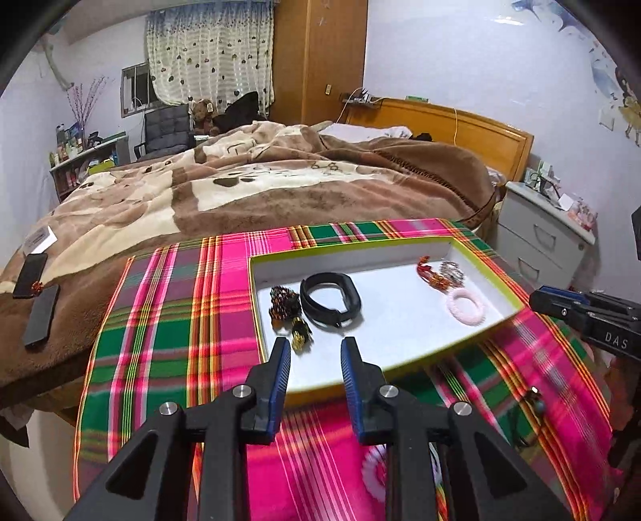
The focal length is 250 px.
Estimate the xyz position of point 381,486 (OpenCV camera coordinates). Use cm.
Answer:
(4.1, 13.3, 11.3)

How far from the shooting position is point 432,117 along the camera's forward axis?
114.8 cm

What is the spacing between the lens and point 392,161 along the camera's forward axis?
88.7 centimetres

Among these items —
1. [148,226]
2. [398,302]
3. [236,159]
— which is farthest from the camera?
[236,159]

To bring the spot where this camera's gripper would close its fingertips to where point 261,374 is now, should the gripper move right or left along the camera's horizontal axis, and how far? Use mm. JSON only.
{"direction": "left", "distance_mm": 20}

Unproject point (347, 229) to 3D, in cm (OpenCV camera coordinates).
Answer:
(4.6, -7.8, 37.2)

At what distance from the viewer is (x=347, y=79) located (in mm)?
1525

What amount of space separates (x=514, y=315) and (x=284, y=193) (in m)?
0.572

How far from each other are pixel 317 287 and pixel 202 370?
0.144 metres

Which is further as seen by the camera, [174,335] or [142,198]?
[142,198]

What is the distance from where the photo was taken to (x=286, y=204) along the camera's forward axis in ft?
1.878

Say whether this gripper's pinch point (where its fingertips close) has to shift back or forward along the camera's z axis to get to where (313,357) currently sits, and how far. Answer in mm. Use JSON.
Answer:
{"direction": "forward", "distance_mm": 66}

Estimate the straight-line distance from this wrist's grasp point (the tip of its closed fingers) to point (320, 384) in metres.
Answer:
0.033

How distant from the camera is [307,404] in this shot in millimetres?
163

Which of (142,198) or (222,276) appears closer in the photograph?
(222,276)

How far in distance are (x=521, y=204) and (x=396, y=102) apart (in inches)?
48.06

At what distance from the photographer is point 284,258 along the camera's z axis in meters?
0.259

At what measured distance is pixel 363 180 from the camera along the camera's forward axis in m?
0.761

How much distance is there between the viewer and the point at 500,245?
2.452 ft

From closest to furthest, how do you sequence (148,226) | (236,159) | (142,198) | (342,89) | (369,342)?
(369,342) → (148,226) → (142,198) → (236,159) → (342,89)

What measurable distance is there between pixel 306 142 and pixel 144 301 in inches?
45.36

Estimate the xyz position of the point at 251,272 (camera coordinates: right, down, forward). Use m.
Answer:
(-0.066, -0.008, 0.237)

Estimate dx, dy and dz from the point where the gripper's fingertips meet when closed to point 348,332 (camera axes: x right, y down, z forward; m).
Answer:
(0.028, 0.013, 0.089)

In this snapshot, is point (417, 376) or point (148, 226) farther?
point (148, 226)

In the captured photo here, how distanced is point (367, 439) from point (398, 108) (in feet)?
6.092

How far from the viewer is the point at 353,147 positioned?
1.083 metres

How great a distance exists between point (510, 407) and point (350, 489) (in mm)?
161
